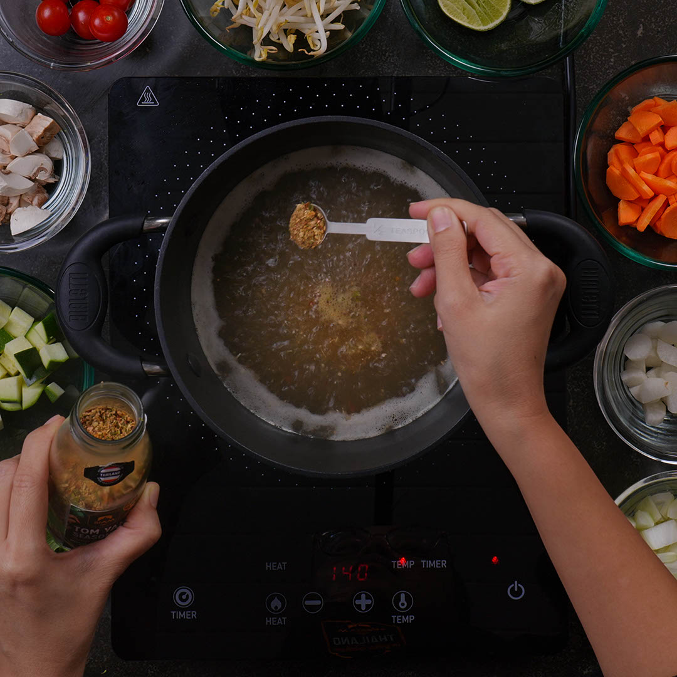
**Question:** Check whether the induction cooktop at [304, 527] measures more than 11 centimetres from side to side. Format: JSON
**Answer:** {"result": true}

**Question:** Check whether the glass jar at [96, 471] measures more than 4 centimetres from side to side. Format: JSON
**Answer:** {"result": true}

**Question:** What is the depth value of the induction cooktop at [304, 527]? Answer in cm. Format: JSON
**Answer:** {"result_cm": 63.3}

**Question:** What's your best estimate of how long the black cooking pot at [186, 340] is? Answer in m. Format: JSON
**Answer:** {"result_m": 0.341}

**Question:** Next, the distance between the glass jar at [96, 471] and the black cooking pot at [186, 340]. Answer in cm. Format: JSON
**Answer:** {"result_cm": 11.9}

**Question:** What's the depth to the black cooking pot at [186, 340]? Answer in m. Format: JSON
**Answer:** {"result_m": 0.618}

